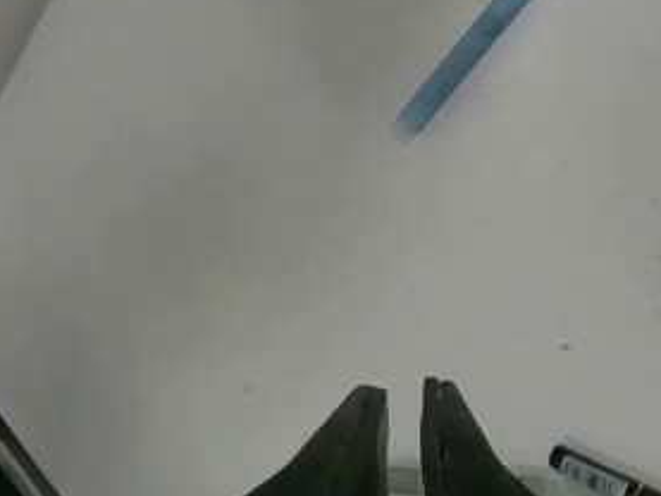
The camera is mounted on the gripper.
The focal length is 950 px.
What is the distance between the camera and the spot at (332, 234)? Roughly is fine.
44 centimetres
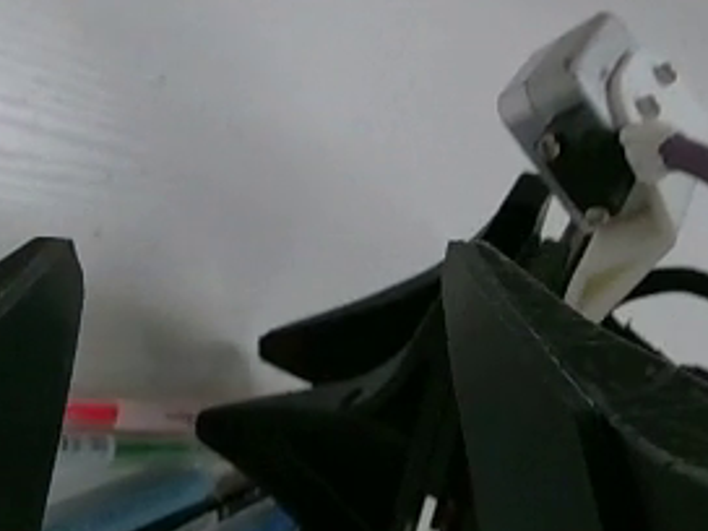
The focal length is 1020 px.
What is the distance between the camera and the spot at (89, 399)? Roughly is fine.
32 centimetres
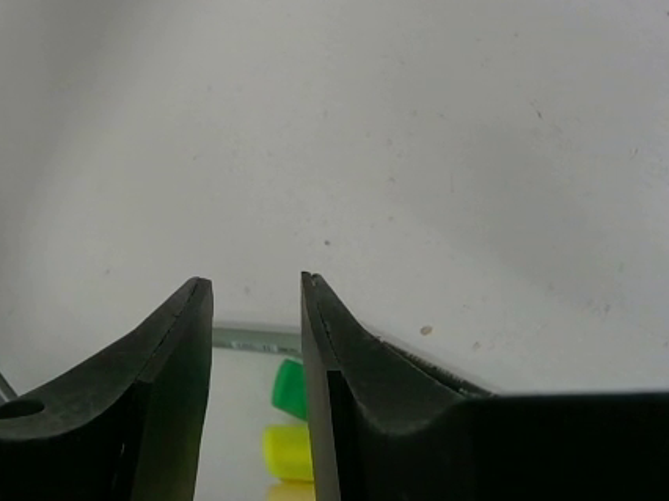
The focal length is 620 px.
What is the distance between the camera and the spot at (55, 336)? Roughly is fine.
42 centimetres
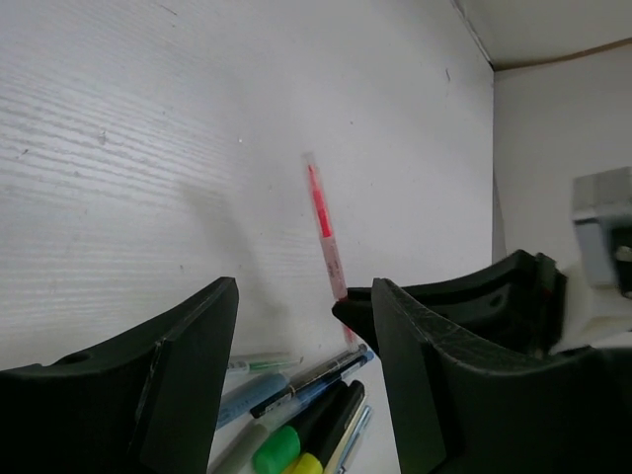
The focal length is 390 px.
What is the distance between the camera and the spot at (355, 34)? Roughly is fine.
37 centimetres
